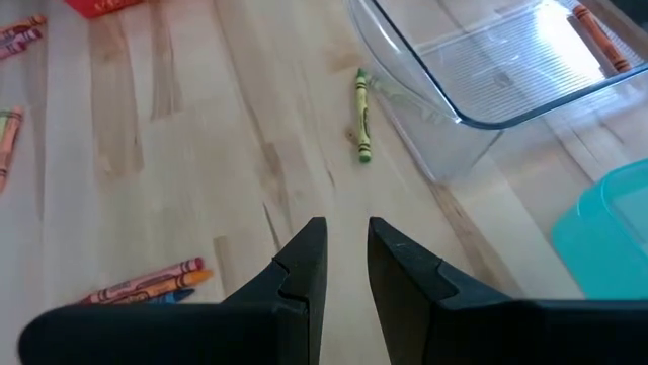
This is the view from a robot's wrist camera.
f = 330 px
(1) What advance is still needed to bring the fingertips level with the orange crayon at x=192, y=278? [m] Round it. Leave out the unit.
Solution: 0.09
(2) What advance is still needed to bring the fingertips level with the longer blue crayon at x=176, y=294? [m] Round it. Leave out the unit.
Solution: 0.09
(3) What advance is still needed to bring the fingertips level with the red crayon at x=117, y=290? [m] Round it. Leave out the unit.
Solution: 0.09
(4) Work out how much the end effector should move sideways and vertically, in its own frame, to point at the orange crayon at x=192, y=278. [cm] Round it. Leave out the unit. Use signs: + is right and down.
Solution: (-10, 9)
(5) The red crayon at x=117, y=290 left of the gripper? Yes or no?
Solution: Yes.
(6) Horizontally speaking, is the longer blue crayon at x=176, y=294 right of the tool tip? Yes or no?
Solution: No.
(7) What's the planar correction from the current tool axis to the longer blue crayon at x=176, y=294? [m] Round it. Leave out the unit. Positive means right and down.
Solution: (-0.11, 0.10)
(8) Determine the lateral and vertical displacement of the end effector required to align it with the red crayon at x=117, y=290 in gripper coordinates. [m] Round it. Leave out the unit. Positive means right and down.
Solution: (-0.15, 0.10)
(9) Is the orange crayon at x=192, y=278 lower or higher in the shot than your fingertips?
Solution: Lower.
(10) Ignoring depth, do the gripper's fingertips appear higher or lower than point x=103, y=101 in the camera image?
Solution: Lower.
